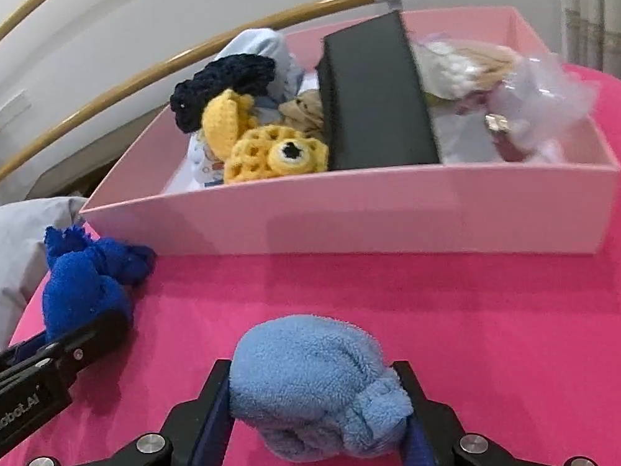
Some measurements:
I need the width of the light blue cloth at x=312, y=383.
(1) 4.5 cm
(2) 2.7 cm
(1) 4.5 cm
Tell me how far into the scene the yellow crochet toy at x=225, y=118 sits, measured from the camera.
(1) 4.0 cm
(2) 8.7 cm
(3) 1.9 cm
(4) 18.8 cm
(4) 18.8 cm
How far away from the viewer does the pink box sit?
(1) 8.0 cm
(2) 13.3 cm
(2) 13.3 cm
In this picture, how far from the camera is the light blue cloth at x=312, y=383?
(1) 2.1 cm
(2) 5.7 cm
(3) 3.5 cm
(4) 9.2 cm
(4) 9.2 cm
